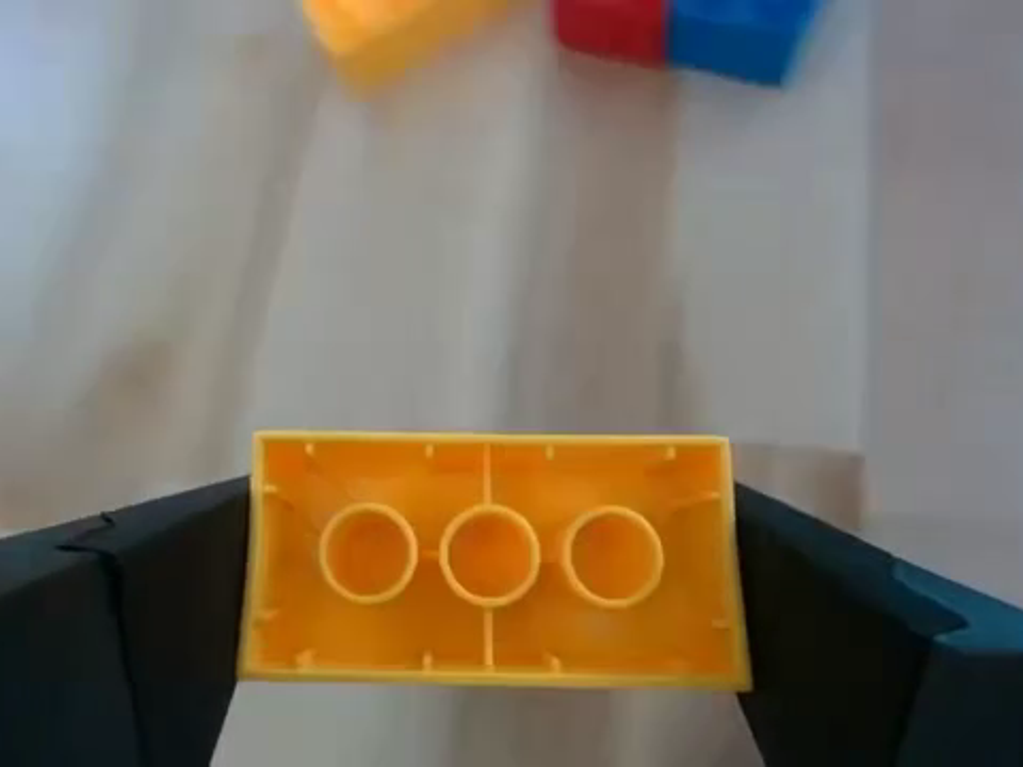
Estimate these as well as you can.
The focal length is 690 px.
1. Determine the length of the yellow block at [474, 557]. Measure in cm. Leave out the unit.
6
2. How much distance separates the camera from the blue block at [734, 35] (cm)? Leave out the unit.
17
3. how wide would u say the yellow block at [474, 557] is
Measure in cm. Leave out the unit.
3
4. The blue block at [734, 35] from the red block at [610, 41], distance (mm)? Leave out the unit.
32
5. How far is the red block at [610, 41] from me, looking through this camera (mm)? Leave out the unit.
185
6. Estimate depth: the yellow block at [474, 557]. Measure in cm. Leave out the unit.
9
